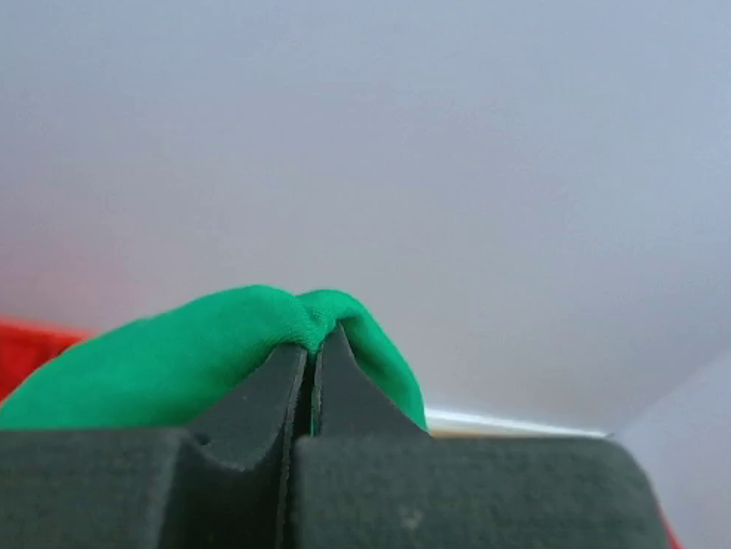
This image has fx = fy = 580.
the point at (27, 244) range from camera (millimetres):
538
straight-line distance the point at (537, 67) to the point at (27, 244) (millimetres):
502
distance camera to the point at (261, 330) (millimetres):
124
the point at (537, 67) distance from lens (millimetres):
516
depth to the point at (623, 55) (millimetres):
524
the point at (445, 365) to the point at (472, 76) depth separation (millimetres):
326
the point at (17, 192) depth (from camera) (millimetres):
497
